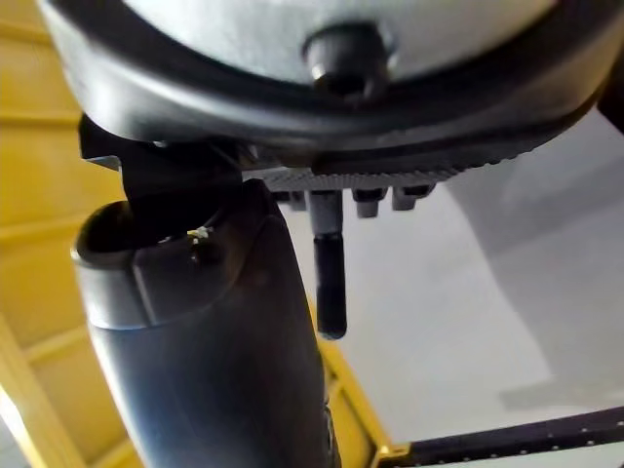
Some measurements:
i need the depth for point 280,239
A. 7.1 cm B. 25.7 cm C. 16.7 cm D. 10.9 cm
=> A. 7.1 cm
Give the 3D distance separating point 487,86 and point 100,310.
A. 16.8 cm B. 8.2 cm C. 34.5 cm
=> B. 8.2 cm
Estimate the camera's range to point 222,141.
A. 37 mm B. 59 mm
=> B. 59 mm
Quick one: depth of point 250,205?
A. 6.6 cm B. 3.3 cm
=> A. 6.6 cm
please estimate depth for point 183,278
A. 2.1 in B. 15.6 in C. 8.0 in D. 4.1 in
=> A. 2.1 in
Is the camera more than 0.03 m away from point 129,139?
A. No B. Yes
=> B. Yes
